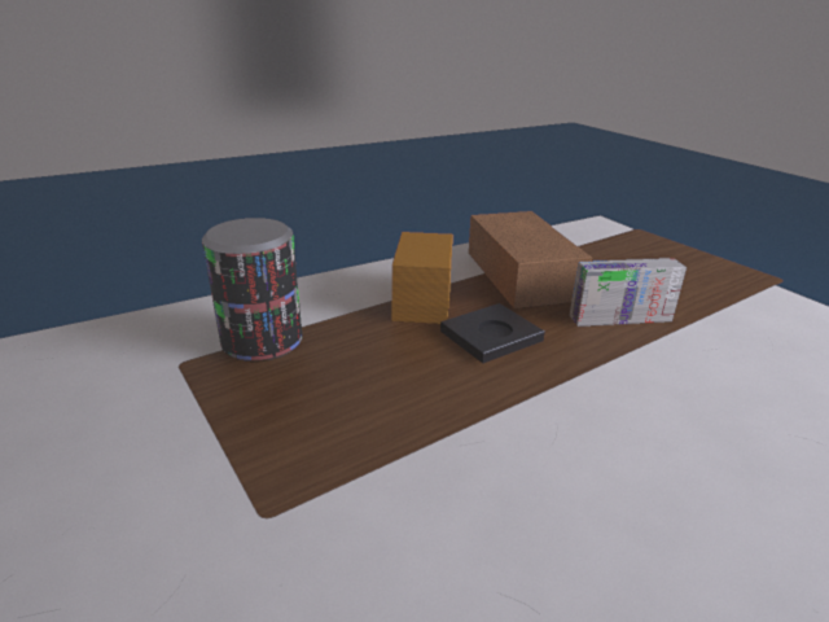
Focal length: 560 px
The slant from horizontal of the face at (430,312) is 90°.
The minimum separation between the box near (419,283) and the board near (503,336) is 0.7 centimetres.
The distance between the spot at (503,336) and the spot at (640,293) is 14.5 centimetres.
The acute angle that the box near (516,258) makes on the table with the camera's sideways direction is 76°.
